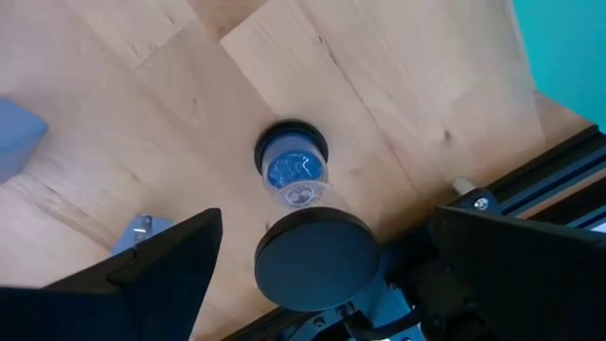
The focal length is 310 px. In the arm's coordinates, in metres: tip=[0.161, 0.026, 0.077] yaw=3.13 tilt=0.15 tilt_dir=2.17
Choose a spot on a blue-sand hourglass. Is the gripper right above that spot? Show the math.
Blue-sand hourglass: pixel (294, 175)
Going straight down, the gripper lands at: (331, 221)
Offset right in the picture ≈ -0.009 m
Offset up in the picture ≈ -0.013 m, ignoring height (the point only appears above the landing spot because of the viewpoint)
Picture right, in the arm's axes = (cos(yaw), sin(yaw)) = (cos(3.13), sin(3.13)) = (-1.000, 0.012)
Picture up, in the arm's axes = (-sin(yaw), cos(yaw)) = (-0.012, -1.000)
Move = offset right × picture right + offset up × picture up = -0.009 × (-1.000, 0.012) + (-0.013) × (-0.012, -1.000) = (0.009, 0.013) m
Goal = tip + move = (0.161, 0.026) + (0.009, 0.013) = (0.170, 0.039) m
Length of the move = √(0.009² + 0.013²) = 0.016 m
Lined up (within 0.02 m)? 0.016 < 0.02, so yes
